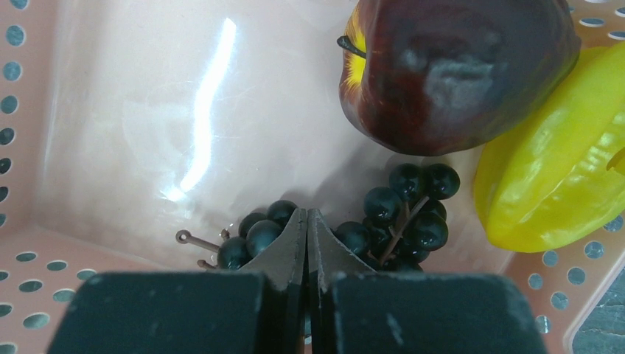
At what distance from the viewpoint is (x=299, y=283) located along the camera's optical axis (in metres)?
0.07

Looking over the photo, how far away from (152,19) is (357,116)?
0.353 feet

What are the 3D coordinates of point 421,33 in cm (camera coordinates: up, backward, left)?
(4.4, -9.5, -3.3)

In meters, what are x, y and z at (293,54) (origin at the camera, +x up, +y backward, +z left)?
(0.059, -0.153, 0.008)

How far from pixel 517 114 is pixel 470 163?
6.1 centimetres

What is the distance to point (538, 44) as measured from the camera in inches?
3.89

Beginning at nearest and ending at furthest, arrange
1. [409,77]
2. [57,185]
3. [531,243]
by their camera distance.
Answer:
[409,77] → [531,243] → [57,185]

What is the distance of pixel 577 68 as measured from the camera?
0.393ft

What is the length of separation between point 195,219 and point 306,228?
0.09 m

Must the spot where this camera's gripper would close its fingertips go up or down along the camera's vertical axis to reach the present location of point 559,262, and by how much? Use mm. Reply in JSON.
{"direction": "down", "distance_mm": 26}

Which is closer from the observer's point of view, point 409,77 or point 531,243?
point 409,77

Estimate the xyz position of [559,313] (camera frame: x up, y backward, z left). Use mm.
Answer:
(-66, -154, -121)

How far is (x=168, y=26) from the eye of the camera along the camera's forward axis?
0.15 metres

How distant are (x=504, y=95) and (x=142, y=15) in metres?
0.16

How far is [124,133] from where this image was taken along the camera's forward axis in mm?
161

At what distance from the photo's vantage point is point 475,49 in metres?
0.10

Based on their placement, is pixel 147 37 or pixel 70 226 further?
pixel 70 226

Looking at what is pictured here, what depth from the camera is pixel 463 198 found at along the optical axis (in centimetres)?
17.3

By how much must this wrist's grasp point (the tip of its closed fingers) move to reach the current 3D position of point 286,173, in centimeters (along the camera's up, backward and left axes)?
(1.9, -1.9, 1.1)

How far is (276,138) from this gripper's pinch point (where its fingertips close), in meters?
0.04

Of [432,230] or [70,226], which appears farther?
[70,226]

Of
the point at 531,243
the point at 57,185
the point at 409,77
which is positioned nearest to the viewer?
the point at 409,77

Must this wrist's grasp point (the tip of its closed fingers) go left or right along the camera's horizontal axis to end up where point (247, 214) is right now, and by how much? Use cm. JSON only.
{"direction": "left", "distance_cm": 3.3}

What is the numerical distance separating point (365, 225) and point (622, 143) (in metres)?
0.10

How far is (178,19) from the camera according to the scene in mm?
148

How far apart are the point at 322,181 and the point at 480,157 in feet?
0.27

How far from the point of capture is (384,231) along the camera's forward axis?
154 millimetres
